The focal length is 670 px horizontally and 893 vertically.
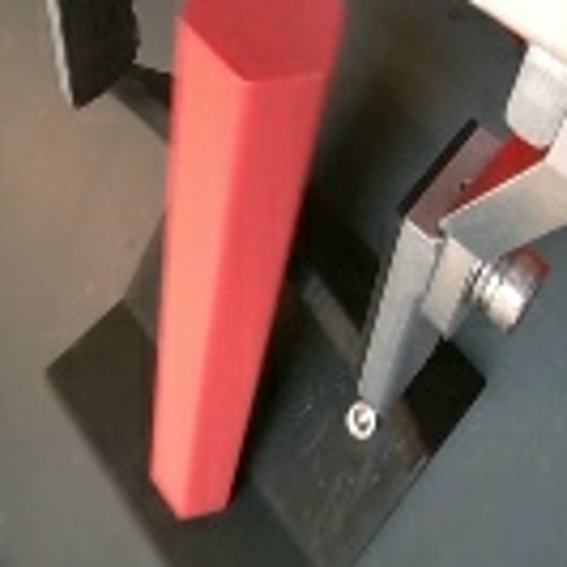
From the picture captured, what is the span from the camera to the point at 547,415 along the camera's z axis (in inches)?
8.35

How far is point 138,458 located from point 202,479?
3.8 cm

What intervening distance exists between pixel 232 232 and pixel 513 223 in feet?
0.190

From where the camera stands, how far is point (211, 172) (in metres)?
0.136

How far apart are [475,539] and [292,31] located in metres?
0.149

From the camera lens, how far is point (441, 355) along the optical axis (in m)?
0.207

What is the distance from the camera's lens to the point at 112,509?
11.30 inches

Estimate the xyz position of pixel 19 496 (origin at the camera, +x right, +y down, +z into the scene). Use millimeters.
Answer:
(-131, 79, 312)

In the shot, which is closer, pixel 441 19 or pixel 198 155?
pixel 198 155

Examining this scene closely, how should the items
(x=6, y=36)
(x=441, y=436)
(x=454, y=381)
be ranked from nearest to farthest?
(x=441, y=436) < (x=454, y=381) < (x=6, y=36)

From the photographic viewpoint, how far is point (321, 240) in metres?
0.204

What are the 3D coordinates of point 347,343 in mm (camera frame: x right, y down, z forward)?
(16, 12, 174)

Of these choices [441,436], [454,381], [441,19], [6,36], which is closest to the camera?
[441,436]

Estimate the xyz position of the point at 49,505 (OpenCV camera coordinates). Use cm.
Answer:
(-11.2, 8.0, 30.4)

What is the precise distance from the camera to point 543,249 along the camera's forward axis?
210mm

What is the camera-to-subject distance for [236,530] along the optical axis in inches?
9.43

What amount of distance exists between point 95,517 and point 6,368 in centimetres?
7.3

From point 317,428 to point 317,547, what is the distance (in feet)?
0.108

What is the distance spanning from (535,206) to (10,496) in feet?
0.939

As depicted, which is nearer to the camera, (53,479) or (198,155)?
(198,155)

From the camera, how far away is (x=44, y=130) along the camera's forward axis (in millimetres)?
292

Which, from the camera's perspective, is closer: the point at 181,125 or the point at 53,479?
the point at 181,125

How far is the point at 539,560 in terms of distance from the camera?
215 mm
